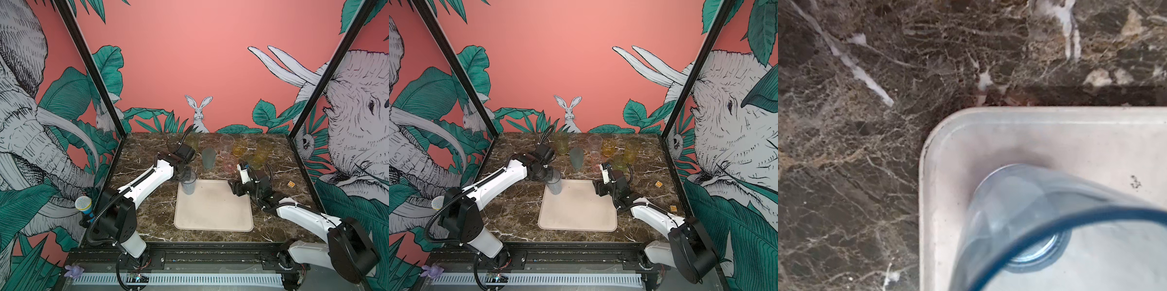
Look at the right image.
Between the spot at (879, 145) and the spot at (1030, 39), how far is it?
[A] 39 cm [B] 11 cm [C] 74 cm [D] 21 cm
Answer: [B]
how far away is the spot at (965, 82) from the spot at (937, 79)
Round it.
Answer: 2 cm
For the log: distance between the spot at (1084, 146) and the spot at (1160, 161)?
[A] 17 cm [B] 5 cm [C] 33 cm [D] 9 cm
Answer: [B]
does the spot at (1030, 39) sit further than 14 cm away from the lens
[A] Yes [B] No
Answer: [A]
